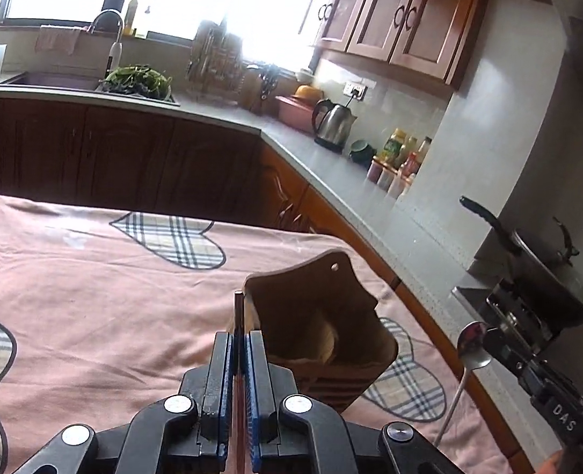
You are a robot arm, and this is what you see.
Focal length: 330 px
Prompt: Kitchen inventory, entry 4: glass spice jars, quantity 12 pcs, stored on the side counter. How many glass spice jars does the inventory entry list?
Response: The inventory entry lists 12 pcs of glass spice jars.

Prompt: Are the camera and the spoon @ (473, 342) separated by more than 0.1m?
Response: yes

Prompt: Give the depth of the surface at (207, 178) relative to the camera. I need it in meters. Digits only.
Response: 1.38

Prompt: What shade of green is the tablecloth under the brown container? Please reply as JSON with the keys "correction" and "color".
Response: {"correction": "The tablecloth is not green", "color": "pink with blue-grey checked patches"}

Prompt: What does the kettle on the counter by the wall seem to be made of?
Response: Shiny metal, likely stainless steel

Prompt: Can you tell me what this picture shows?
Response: A gripper reaches over a pink patterned tablecloth with a brown open container on it, in a kitchen with dark wooden cabinets, a sink under a window and a long counter.

